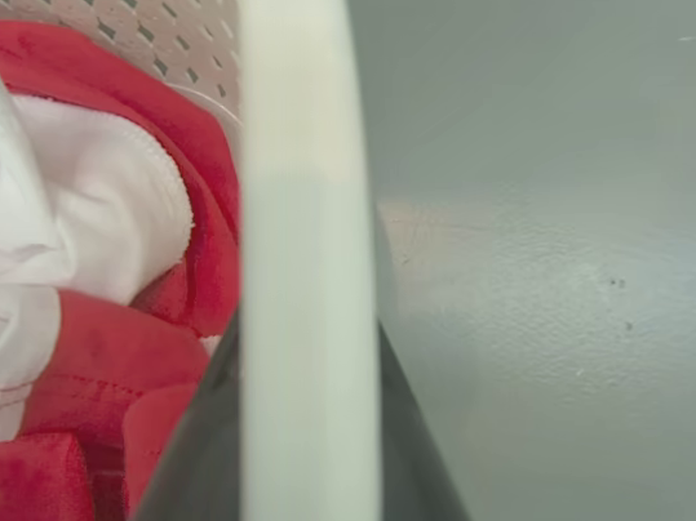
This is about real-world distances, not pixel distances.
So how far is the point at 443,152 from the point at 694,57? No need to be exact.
around 4in
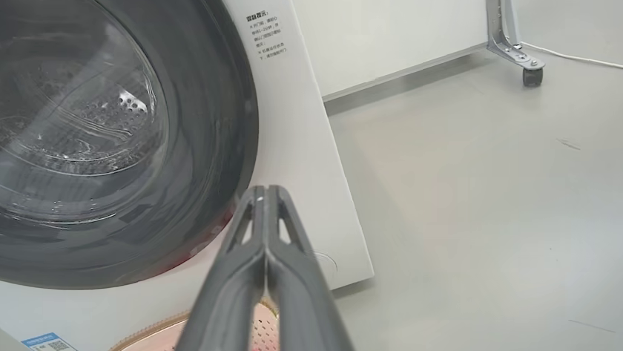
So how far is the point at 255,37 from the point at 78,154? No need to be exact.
around 11in
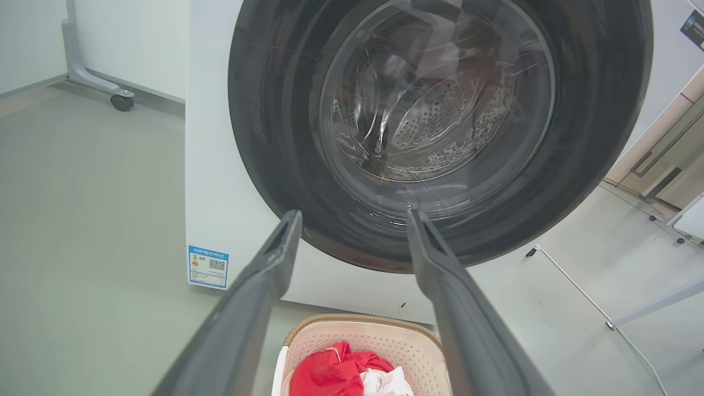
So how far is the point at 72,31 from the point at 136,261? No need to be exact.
around 30in
